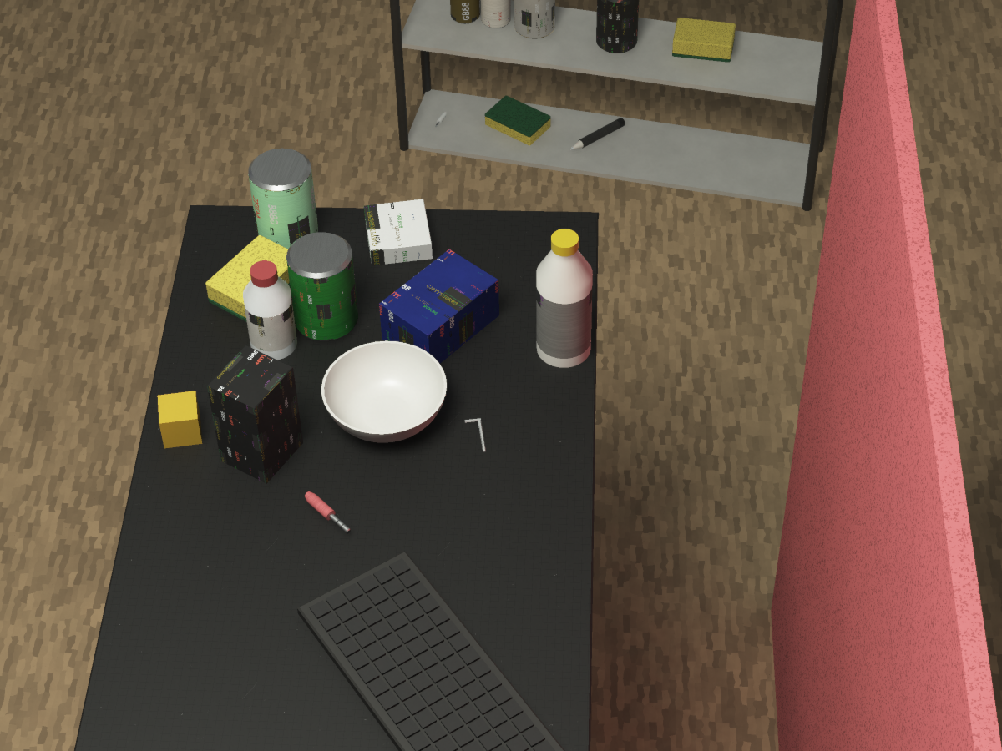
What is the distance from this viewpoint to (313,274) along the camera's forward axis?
89.38 inches

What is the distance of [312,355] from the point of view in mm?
2336

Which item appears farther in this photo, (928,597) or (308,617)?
(308,617)

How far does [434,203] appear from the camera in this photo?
3727 millimetres

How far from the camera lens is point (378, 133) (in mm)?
3861

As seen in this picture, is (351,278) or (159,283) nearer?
(351,278)

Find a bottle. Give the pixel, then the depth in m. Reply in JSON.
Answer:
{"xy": [564, 303], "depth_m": 2.240}

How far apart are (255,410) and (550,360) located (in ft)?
1.216

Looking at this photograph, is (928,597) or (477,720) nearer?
(928,597)

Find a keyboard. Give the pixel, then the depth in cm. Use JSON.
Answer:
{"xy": [421, 665], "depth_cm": 202.9}

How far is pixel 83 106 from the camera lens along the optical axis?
12.883ft

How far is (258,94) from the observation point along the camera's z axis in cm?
394.2

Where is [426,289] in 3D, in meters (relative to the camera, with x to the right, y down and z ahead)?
(-0.085, -0.097, 2.319)

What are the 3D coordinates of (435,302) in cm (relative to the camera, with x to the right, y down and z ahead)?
(-7.4, -8.3, 230.6)

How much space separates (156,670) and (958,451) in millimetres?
841

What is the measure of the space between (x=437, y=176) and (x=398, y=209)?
132.6 cm

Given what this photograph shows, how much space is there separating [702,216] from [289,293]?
1.543m

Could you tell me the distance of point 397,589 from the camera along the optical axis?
2.090 metres

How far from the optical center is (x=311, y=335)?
2.344m
